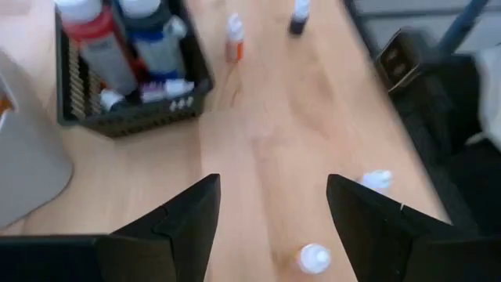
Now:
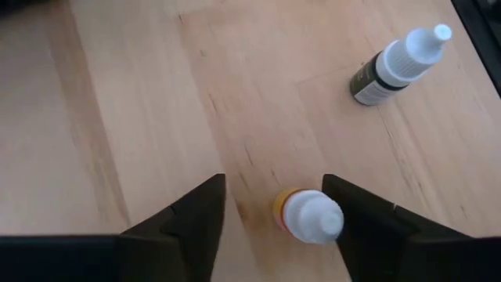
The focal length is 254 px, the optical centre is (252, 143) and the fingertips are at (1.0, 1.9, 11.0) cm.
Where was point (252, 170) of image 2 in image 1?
[284, 233]
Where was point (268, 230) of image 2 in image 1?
[288, 271]
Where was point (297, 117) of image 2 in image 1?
[312, 204]
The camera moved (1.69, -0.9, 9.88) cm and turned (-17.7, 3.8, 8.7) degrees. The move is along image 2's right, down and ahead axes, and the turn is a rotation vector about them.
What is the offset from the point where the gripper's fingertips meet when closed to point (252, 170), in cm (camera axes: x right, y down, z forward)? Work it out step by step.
In image 1: (284, 233)
Lens distortion: small
Without the rotation = (284, 233) rotated by (17.7, -3.8, -8.7) degrees = (272, 147)
Disparity in y = 147 − 170 = -23 px
Pixels from centre = 147 − 143 = 4 px
Depth = (focal length × move down − pixels from centre × move ahead) / disparity = (254 × (-0.9) − 4 × 9.88) / (-23) = (-228.6 − 39.52) / (-23) = -268.12 / (-23) = 11.7 cm
Right of the camera = (x − centre x) × depth / focal length = (252 − 252) × 11.7 / 254 = 0.0 cm
Down from the camera = (y − centre y) × depth / focal length = (170 − 143) × 11.7 / 254 = 1.2 cm
From the fingertips = (right, down, depth) − fingertips = (0.0, 1.2, 11.7) − (1.0, 1.9, 11.0) = (-1.0, -0.7, 0.7) cm
Between the fingers? maybe
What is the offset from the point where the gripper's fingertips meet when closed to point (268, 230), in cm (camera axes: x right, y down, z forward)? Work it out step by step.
In image 1: (288, 271)
Lens distortion: small
Without the rotation = (288, 271) rotated by (17.7, -3.8, -8.7) degrees = (280, 178)
Disparity in y = 178 − 230 = -52 px
Pixels from centre = 178 − 143 = 35 px
Depth = (focal length × move down − pixels from centre × move ahead) / disparity = (254 × (-0.9) − 35 × 9.88) / (-52) = (-228.6 − 345.8) / (-52) = -574.4 / (-52) = 11.0 cm
Right of the camera = (x − centre x) × depth / focal length = (268 − 252) × 11.0 / 254 = 0.7 cm
Down from the camera = (y − centre y) × depth / focal length = (230 − 143) × 11.0 / 254 = 3.8 cm
From the fingertips = (right, down, depth) − fingertips = (0.7, 3.8, 11.0) − (1.0, 1.9, 11.0) = (-0.3, 1.9, 0.0) cm
Between the fingers? no
